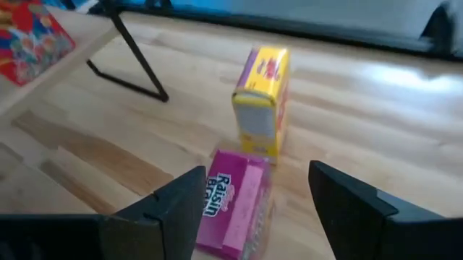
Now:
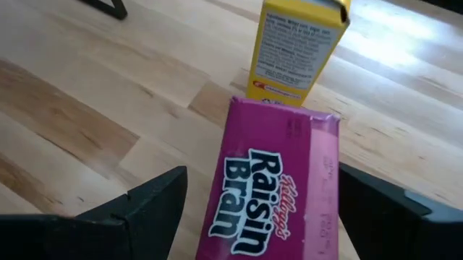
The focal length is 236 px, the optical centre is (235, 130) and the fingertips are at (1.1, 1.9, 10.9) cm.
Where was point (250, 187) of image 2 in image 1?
[215, 189]
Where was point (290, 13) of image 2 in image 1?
[246, 104]
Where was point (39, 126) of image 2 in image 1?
[121, 177]
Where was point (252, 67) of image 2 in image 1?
[240, 129]
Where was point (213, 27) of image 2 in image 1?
[225, 100]
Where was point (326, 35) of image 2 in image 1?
[268, 111]
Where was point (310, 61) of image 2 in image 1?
[266, 124]
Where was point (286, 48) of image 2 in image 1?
[252, 119]
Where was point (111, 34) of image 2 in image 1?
[159, 113]
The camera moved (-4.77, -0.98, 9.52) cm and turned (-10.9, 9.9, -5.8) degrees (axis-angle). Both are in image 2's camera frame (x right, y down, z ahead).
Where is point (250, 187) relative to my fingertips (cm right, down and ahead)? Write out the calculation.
Same point in image 1: (215, 189)
Lens distortion: small
Corrected for the turn = (215, 189) rotated by (10.9, -9.9, 5.8) degrees = (170, 140)
Shift in x = 170 − 250 = -80 px
Pixels from centre = 170 − 235 = -65 px
Depth = (focal length × move right − pixels from centre × move ahead) / shift = (236 × (-4.77) − (-65) × 9.52) / (-80) = (-1125.72 − (-618.8)) / (-80) = -506.92 / (-80) = 6.3 cm
Right of the camera = (x − centre x) × depth / focal length = (250 − 235) × 6.3 / 236 = 0.4 cm
Down from the camera = (y − centre y) × depth / focal length = (187 − 130) × 6.3 / 236 = 1.5 cm
From the fingertips = (right, down, depth) − fingertips = (0.4, 1.5, 6.3) − (1.1, 1.9, 10.9) = (-0.7, -0.4, -4.6) cm
Between the fingers? no
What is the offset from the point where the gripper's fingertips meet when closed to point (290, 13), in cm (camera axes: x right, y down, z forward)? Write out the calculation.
Same point in image 1: (246, 104)
Lens distortion: small
Corrected for the turn = (246, 104) rotated by (10.9, -9.9, 5.8) degrees = (210, 56)
Shift in x = 210 − 290 = -80 px
Pixels from centre = 210 − 235 = -25 px
Depth = (focal length × move right − pixels from centre × move ahead) / shift = (236 × (-4.77) − (-25) × 9.52) / (-80) = (-1125.72 − (-238)) / (-80) = -887.72 / (-80) = 11.1 cm
Right of the camera = (x − centre x) × depth / focal length = (290 − 235) × 11.1 / 236 = 2.6 cm
Down from the camera = (y − centre y) × depth / focal length = (13 − 130) × 11.1 / 236 = -5.5 cm
From the fingertips = (right, down, depth) − fingertips = (2.6, -5.5, 11.1) − (1.1, 1.9, 10.9) = (1.5, -7.4, 0.2) cm
Between the fingers? no
